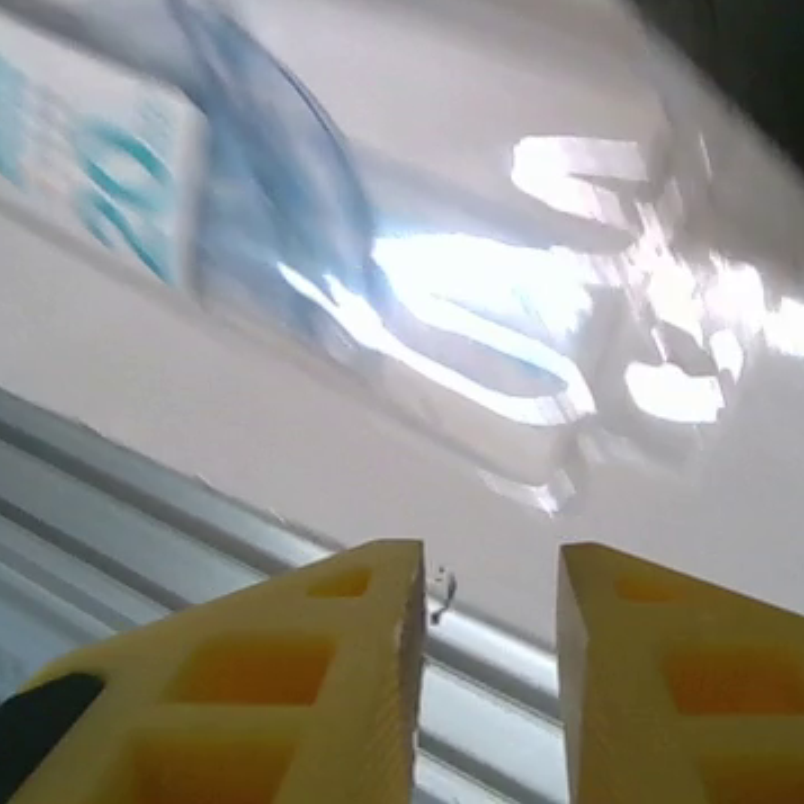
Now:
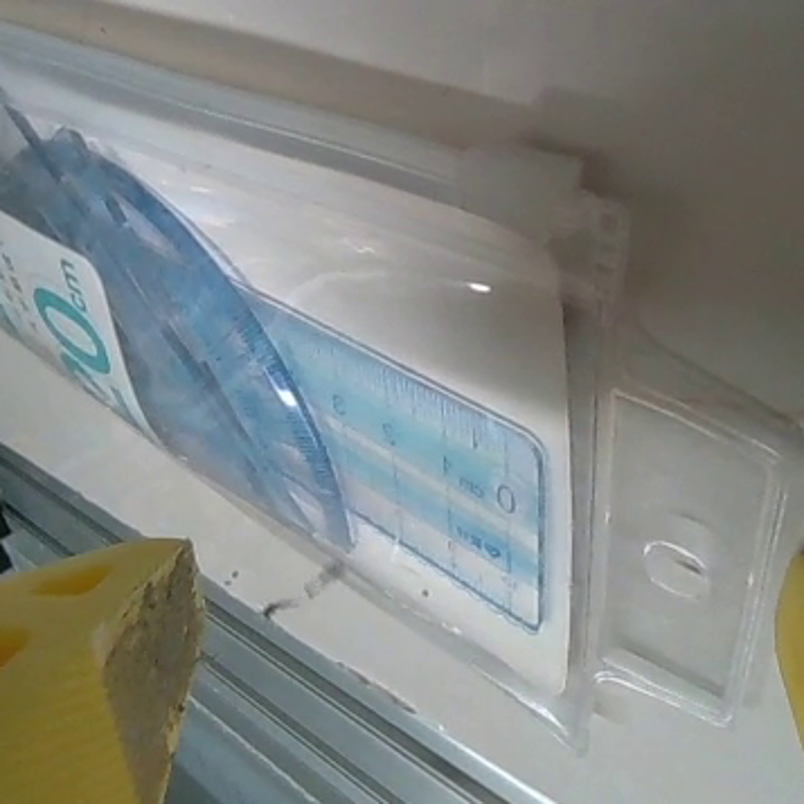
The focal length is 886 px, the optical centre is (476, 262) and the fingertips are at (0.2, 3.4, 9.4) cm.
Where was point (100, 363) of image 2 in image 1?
[152, 202]
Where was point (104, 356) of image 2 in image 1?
[165, 196]
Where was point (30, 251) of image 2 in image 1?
[105, 93]
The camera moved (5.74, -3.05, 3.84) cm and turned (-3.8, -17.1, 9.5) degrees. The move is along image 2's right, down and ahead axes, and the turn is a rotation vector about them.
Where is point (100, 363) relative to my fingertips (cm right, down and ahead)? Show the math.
In image 1: (152, 202)
Lens distortion: small
With the camera's turn undone = (152, 202) rotated by (3.8, 17.1, -9.5) degrees = (418, 178)
Shift in x = 418 - 100 = 318 px
Pixels from centre = 418 - 476 = -58 px
Depth = (focal length * move right - pixels from centre * move ahead) / shift = (886 * 5.74 - (-58) * 3.84) / 318 = (5085.64 - (-222.72)) / 318 = 5308.36 / 318 = 16.7 cm
Right of the camera = (x - centre x) * depth / focal length = (100 - 476) * 16.7 / 886 = -7.1 cm
Down from the camera = (y - centre y) * depth / focal length = (363 - 262) * 16.7 / 886 = 1.9 cm
From the fingertips = (right, down, depth) - fingertips = (-7.1, 1.9, 16.7) - (0.2, 3.4, 9.4) = (-7.3, -1.5, 7.3) cm
Between the fingers? no
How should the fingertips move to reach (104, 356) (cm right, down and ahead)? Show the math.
In image 1: (165, 196)
Lens distortion: small
With the camera's turn undone = (165, 196) rotated by (3.8, 17.1, -9.5) degrees = (429, 170)
Shift in x = 429 - 104 = 325 px
Pixels from centre = 429 - 476 = -47 px
Depth = (focal length * move right - pixels from centre * move ahead) / shift = (886 * 5.74 - (-47) * 3.84) / 325 = (5085.64 - (-180.48)) / 325 = 5266.12 / 325 = 16.2 cm
Right of the camera = (x - centre x) * depth / focal length = (104 - 476) * 16.2 / 886 = -6.8 cm
Down from the camera = (y - centre y) * depth / focal length = (356 - 262) * 16.2 / 886 = 1.7 cm
From the fingertips = (right, down, depth) - fingertips = (-6.8, 1.7, 16.2) - (0.2, 3.4, 9.4) = (-7.0, -1.7, 6.8) cm
Between the fingers? no
